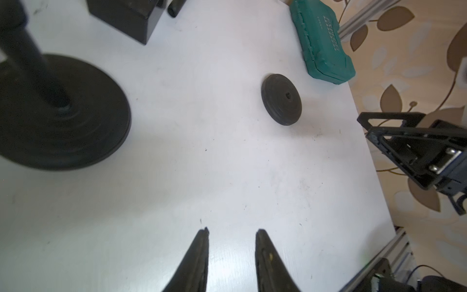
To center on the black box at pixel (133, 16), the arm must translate left.
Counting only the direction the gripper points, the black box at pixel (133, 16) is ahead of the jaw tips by 19cm.
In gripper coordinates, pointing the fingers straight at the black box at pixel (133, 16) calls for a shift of 12cm to the left and 13cm up.
